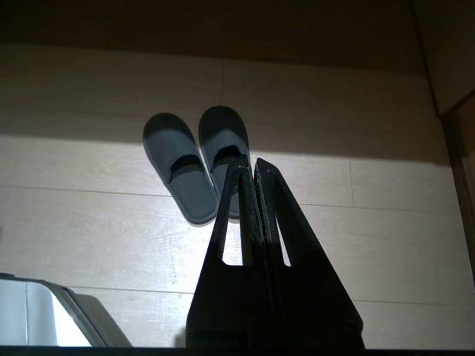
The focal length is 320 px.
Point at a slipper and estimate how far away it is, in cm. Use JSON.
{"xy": [167, 136], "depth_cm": 68.5}
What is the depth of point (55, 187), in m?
0.689
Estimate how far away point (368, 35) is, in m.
0.909
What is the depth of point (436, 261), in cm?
68.6
